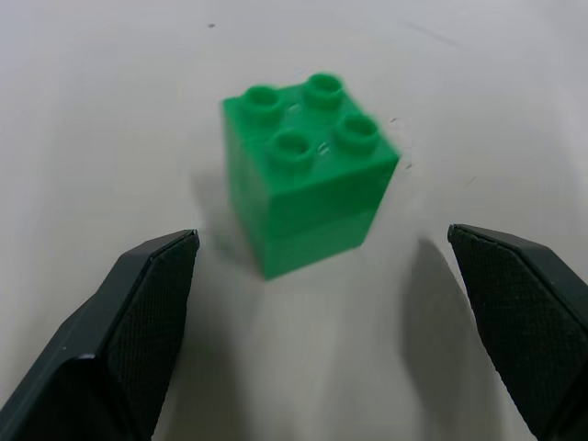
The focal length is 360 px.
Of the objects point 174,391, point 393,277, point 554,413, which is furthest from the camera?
point 393,277

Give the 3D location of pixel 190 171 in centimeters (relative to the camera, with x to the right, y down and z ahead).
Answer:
(-3.6, -1.7, 12.4)

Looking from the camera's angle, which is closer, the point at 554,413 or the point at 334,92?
the point at 554,413

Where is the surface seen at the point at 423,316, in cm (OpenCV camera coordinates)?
(3.6, 2.7, 10.0)

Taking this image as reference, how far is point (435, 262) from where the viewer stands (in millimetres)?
110

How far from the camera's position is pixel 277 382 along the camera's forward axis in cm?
8.8

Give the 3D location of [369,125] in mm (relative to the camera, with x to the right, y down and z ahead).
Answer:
(17, -22, 83)

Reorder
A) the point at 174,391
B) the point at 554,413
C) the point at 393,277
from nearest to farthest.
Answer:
1. the point at 554,413
2. the point at 174,391
3. the point at 393,277

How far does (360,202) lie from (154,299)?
0.052 metres

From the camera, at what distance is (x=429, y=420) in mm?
85

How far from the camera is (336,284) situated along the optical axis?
104 mm

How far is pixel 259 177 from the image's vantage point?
78mm

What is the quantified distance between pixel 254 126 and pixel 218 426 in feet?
0.227

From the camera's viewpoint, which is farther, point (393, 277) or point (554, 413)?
point (393, 277)

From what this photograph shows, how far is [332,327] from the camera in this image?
0.317ft

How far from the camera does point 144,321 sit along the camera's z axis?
0.214 ft

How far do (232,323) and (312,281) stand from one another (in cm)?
2.5

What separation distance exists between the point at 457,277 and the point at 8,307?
4.89 inches

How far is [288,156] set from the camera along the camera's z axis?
3.00 inches

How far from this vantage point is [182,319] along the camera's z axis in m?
0.086

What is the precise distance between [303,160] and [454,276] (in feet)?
0.209

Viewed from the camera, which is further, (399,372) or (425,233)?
(425,233)

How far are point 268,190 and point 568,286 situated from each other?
5.8 cm
